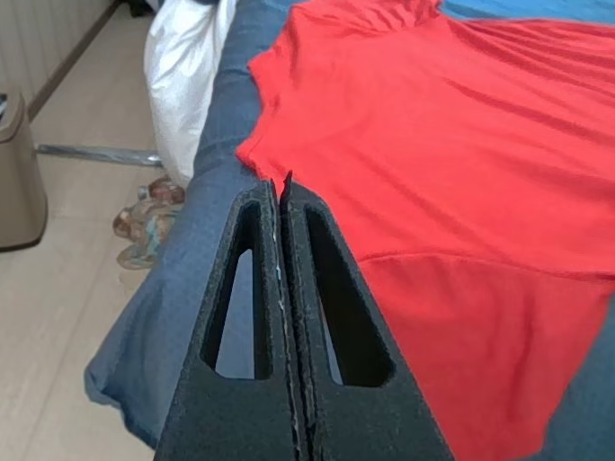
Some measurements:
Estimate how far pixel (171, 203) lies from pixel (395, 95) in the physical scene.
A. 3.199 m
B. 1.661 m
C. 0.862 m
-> C
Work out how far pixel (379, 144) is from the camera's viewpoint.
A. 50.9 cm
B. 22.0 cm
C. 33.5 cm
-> A
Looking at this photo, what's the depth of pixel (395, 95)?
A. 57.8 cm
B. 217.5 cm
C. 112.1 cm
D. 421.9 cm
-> A
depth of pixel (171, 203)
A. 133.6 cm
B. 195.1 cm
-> A
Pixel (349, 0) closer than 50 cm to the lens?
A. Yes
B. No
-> B
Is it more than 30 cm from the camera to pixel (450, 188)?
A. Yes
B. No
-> A
